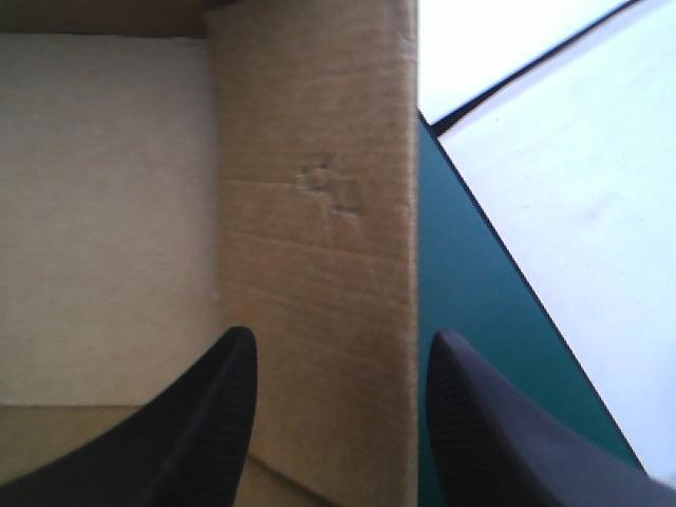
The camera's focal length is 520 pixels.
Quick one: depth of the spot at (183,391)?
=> 8.9 centimetres
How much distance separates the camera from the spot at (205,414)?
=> 8.2 centimetres
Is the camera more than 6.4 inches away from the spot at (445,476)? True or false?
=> false
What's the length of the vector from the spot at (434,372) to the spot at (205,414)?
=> 5.2 centimetres
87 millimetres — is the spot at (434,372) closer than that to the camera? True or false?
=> false
